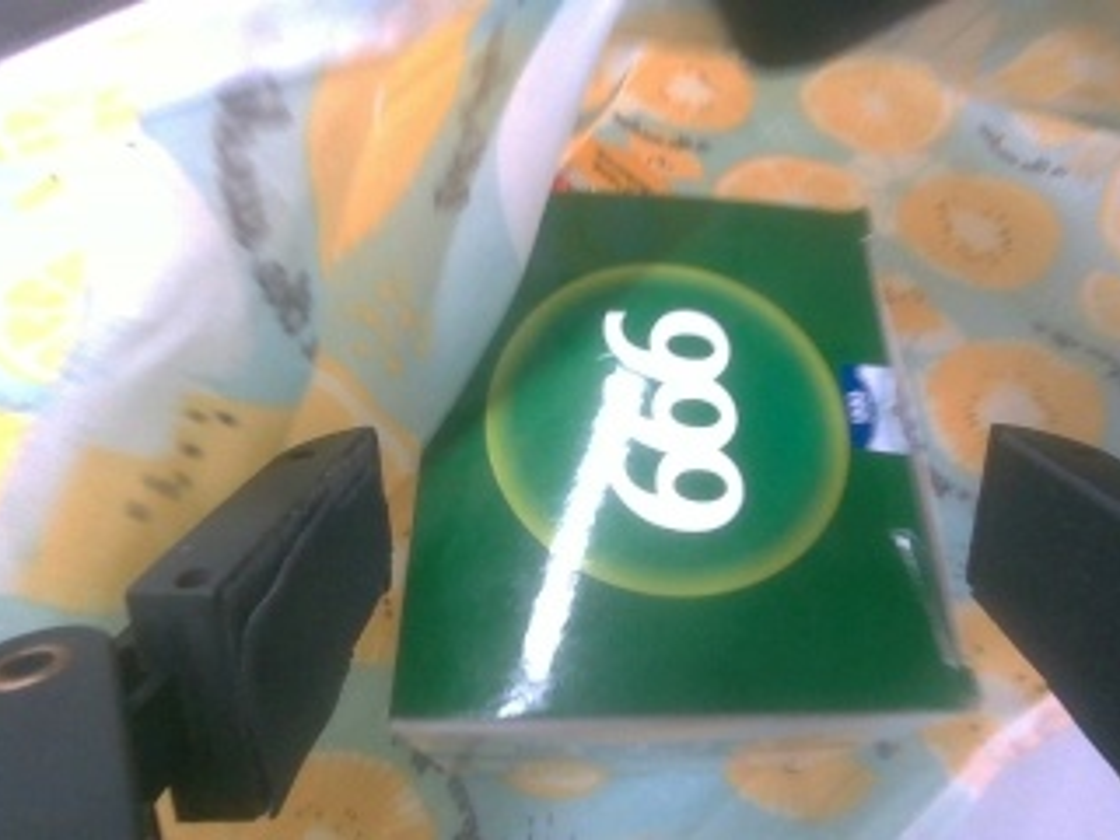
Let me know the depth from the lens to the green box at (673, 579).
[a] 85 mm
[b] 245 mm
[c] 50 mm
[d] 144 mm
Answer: [a] 85 mm
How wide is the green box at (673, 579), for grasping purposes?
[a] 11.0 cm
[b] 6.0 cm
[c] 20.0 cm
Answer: [b] 6.0 cm
